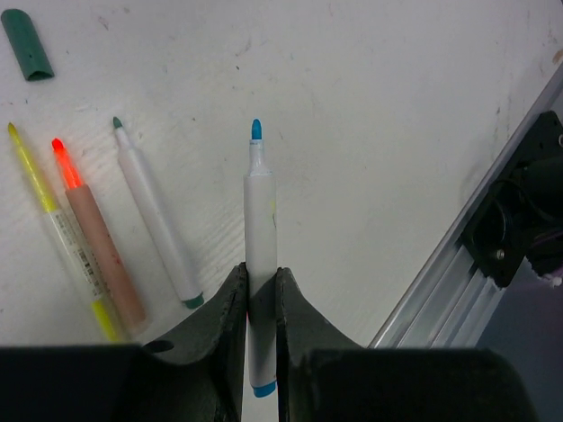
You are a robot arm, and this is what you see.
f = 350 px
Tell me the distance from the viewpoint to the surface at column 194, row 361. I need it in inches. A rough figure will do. 2
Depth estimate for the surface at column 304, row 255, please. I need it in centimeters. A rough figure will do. 24
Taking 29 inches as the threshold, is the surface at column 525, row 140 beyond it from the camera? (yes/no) no
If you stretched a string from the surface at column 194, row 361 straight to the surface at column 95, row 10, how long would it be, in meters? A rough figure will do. 0.21
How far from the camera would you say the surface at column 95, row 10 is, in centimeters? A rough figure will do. 19
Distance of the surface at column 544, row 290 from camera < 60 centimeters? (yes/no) yes
